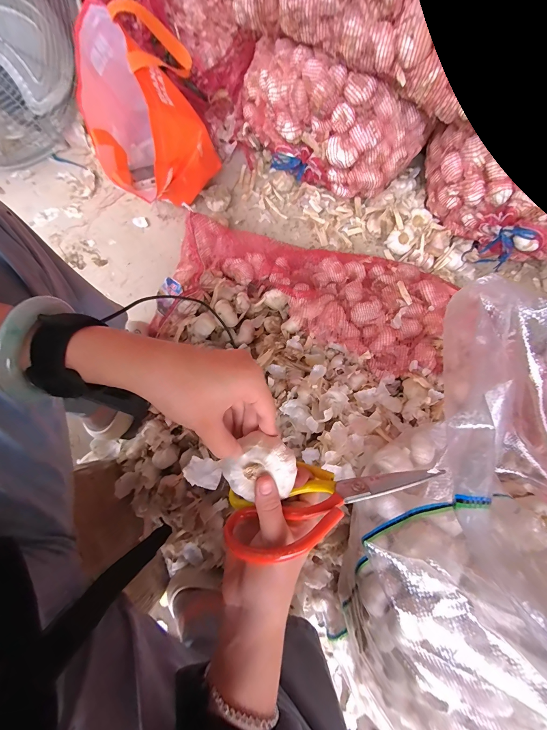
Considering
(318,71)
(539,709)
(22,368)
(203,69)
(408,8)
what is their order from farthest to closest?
(203,69) → (318,71) → (408,8) → (539,709) → (22,368)

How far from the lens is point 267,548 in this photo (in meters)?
0.22

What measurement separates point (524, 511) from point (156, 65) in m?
0.90

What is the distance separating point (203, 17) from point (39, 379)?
0.87 metres

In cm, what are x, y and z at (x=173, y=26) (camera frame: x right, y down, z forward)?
(-21.7, -73.1, 62.3)

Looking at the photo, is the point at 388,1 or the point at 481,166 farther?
the point at 481,166

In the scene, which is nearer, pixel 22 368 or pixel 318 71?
pixel 22 368

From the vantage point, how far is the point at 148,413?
0.62m

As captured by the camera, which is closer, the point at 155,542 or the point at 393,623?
the point at 393,623

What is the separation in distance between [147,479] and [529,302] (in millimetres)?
645

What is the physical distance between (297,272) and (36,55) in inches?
28.22

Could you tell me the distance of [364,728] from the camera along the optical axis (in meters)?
0.54

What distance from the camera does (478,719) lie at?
282 millimetres

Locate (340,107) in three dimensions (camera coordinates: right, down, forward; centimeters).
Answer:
(11.6, -44.8, 50.1)

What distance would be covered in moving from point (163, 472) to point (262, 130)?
74.0 cm

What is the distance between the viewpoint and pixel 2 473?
287 millimetres

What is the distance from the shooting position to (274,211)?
702 mm

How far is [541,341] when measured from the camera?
299 mm

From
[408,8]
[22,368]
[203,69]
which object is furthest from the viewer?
[203,69]

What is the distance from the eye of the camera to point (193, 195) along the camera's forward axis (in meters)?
0.68

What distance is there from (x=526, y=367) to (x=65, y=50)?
3.441 feet

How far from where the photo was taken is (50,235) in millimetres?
704

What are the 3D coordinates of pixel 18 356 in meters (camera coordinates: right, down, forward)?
(-0.166, -0.005, 0.187)
